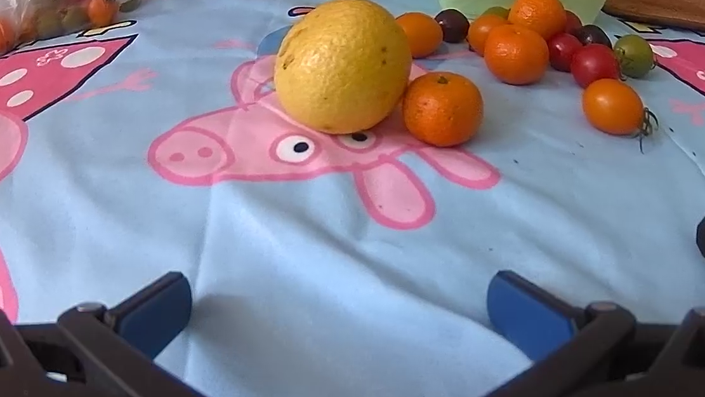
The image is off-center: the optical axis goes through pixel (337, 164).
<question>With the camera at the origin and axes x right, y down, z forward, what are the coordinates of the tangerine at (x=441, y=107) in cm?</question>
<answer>[4.1, -2.6, 19.8]</answer>
